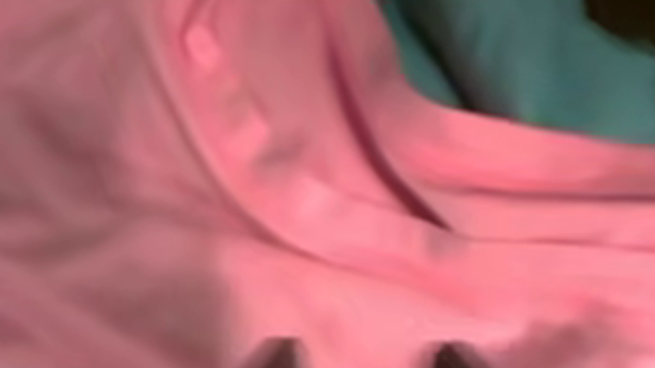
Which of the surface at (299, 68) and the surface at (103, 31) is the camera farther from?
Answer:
The surface at (103, 31), I'd say.
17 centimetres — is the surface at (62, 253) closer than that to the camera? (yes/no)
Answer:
No.
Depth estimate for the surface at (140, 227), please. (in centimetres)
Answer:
I'd say 27.1 centimetres.
